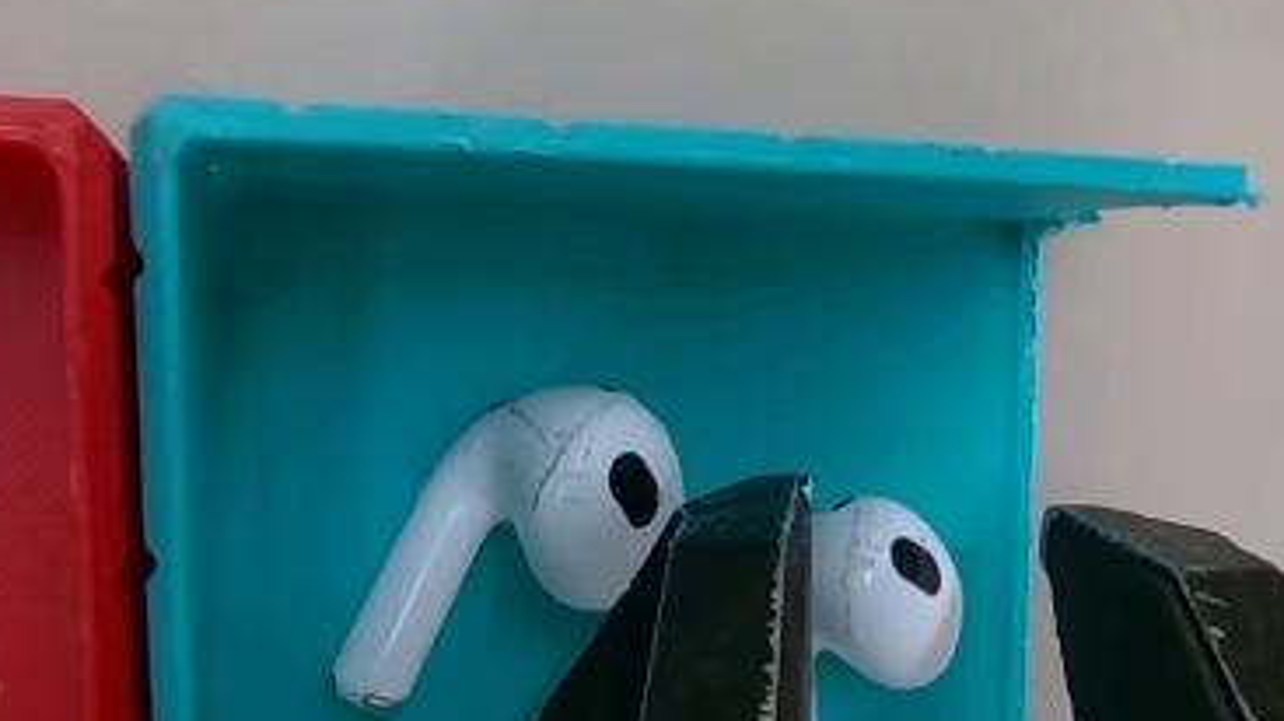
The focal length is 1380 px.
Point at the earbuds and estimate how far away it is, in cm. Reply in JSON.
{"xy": [876, 589], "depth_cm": 9.9}
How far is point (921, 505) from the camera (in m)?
0.121
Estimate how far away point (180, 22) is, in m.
0.091
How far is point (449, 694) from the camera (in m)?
0.099
